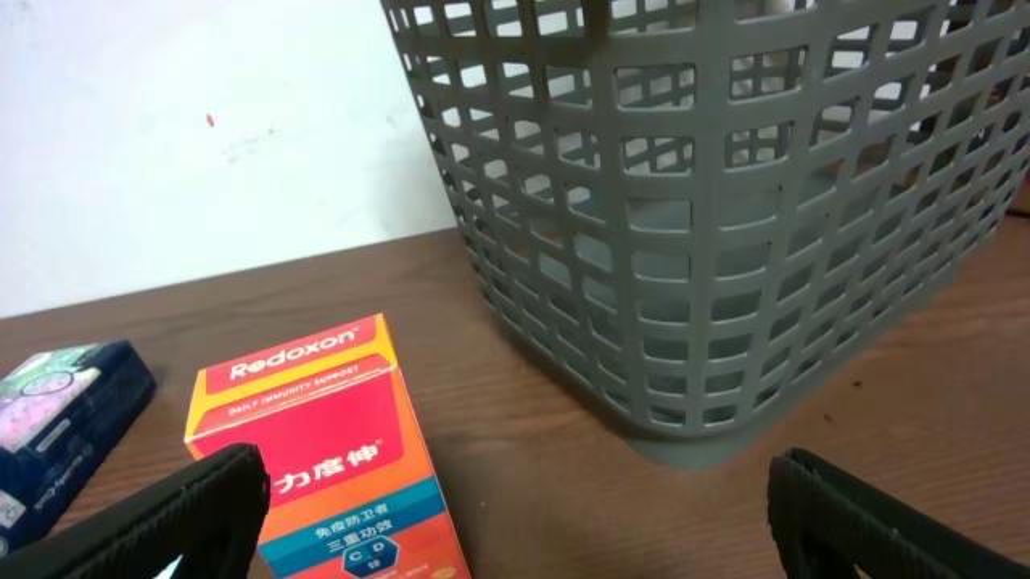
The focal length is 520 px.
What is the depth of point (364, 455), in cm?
18.5
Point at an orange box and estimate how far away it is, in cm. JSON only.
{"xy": [306, 399], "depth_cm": 16.8}
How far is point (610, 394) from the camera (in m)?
0.297
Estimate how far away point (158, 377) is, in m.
0.448
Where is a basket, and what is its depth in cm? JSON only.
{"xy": [631, 114], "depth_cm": 16.5}
